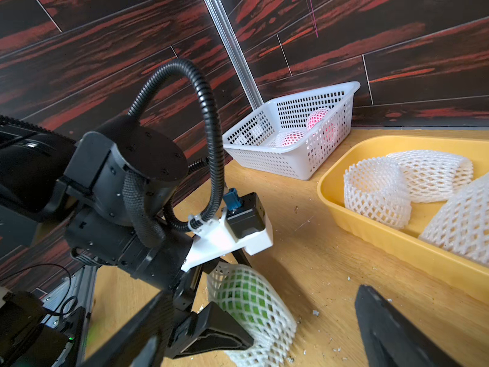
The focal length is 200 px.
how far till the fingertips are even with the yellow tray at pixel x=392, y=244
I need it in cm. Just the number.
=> 11.4
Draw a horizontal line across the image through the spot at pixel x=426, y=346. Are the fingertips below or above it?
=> above
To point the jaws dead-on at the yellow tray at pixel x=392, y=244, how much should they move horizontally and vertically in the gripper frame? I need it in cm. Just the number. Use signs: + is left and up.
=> [-14.5, -7.3]
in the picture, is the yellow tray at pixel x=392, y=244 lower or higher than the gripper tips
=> higher
